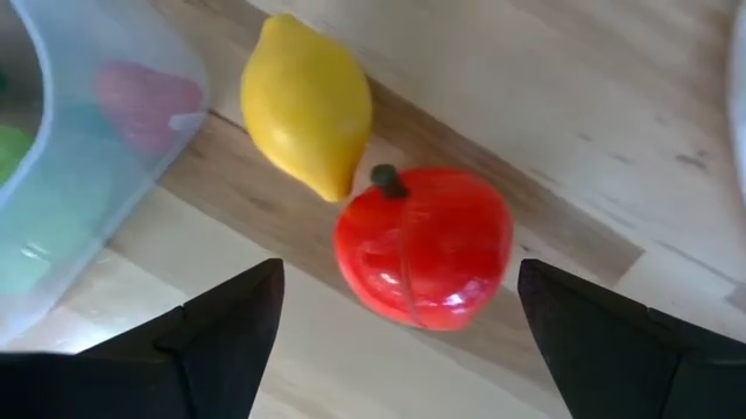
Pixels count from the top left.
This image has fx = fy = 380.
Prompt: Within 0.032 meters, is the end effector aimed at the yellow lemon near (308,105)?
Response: No

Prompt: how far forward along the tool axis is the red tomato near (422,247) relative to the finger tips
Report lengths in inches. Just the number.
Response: 0.2

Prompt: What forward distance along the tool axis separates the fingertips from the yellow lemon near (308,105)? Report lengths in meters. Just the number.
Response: 0.022

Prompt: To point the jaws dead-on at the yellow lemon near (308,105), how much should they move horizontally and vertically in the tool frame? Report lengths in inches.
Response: left: 1.2, up: 1.9

